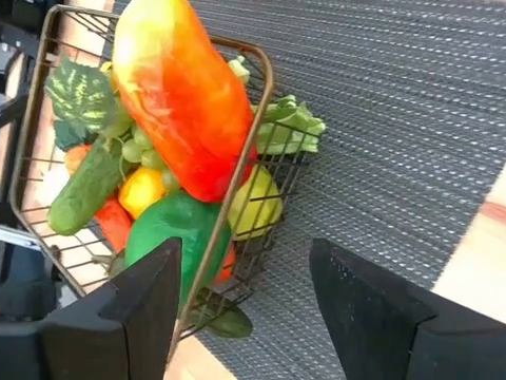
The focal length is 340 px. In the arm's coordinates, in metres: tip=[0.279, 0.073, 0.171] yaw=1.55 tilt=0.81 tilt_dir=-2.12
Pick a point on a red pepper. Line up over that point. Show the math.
Red pepper: at (181, 89)
Where the gripper would land: (400, 221)
Error right in the picture ≈ -0.056 m
Error up in the picture ≈ 0.069 m
Picture right, in the arm's axes = (cos(yaw), sin(yaw)) = (cos(1.55), sin(1.55)) = (0.021, 1.000)
Picture up, in the arm's axes = (-sin(yaw), cos(yaw)) = (-1.000, 0.021)
Move = error right * picture right + error up * picture up = -0.056 * (0.021, 1.000) + 0.069 * (-1.000, 0.021) = (-0.070, -0.055) m
Goal = tip + move = (0.279, 0.073) + (-0.070, -0.055) = (0.209, 0.018) m
Distance to move = sqrt((-0.070)^2 + (-0.055)^2) = 0.089 m
Lined up before moving (within 0.02 m)? 0.089 >= 0.02, so no
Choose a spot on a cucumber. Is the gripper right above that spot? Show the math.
Cucumber: at (95, 181)
Where the gripper would land: (400, 221)
Error right in the picture ≈ -0.176 m
Error up in the picture ≈ 0.029 m
Picture right, in the arm's axes = (cos(yaw), sin(yaw)) = (cos(1.55), sin(1.55)) = (0.021, 1.000)
Picture up, in the arm's axes = (-sin(yaw), cos(yaw)) = (-1.000, 0.021)
Move = error right * picture right + error up * picture up = -0.176 * (0.021, 1.000) + 0.029 * (-1.000, 0.021) = (-0.033, -0.175) m
Goal = tip + move = (0.279, 0.073) + (-0.033, -0.175) = (0.246, -0.102) m
Distance to move = sqrt((-0.033)^2 + (-0.175)^2) = 0.178 m
Lined up (within 0.02 m)? 0.178 >= 0.02, so no
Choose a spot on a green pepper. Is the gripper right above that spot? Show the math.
Green pepper: at (181, 217)
Where the gripper would land: (400, 221)
Error right in the picture ≈ -0.099 m
Error up in the picture ≈ 0.004 m
Picture right, in the arm's axes = (cos(yaw), sin(yaw)) = (cos(1.55), sin(1.55)) = (0.021, 1.000)
Picture up, in the arm's axes = (-sin(yaw), cos(yaw)) = (-1.000, 0.021)
Move = error right * picture right + error up * picture up = -0.099 * (0.021, 1.000) + 0.004 * (-1.000, 0.021) = (-0.006, -0.099) m
Goal = tip + move = (0.279, 0.073) + (-0.006, -0.099) = (0.273, -0.026) m
Distance to move = sqrt((-0.006)^2 + (-0.099)^2) = 0.099 m
Lined up (within 0.02 m)? 0.099 >= 0.02, so no
